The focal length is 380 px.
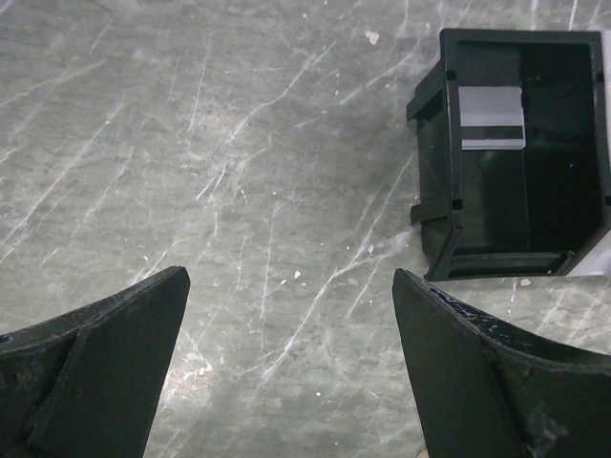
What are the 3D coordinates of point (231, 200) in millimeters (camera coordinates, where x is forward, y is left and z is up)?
(317, 62, 26)

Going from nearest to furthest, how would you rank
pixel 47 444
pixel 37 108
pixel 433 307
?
pixel 47 444, pixel 433 307, pixel 37 108

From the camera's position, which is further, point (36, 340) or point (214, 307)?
point (214, 307)

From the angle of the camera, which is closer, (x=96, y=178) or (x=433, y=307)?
(x=433, y=307)

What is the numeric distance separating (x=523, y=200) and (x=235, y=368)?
29.3 cm

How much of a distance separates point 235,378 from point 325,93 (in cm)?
25.6

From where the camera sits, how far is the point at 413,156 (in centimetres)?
33.1

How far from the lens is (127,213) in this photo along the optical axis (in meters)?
0.310

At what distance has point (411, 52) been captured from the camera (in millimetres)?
336

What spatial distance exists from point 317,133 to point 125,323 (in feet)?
0.843

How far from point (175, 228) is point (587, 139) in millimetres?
325

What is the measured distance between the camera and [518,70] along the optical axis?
30.4 centimetres

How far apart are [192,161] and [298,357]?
188 mm

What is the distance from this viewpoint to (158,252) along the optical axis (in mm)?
310

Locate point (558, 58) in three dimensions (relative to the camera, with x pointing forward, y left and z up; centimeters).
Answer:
(28.6, -19.7, 13.4)

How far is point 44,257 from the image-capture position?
0.994 feet

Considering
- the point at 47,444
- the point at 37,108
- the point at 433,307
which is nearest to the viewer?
the point at 47,444

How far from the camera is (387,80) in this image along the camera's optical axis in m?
0.333

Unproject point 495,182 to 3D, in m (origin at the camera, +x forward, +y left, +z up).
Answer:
(0.333, -0.171, 0.044)

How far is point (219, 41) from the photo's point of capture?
1.060 ft

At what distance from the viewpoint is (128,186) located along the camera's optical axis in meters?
0.311

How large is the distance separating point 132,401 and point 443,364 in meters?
0.090

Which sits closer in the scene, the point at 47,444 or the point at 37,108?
the point at 47,444
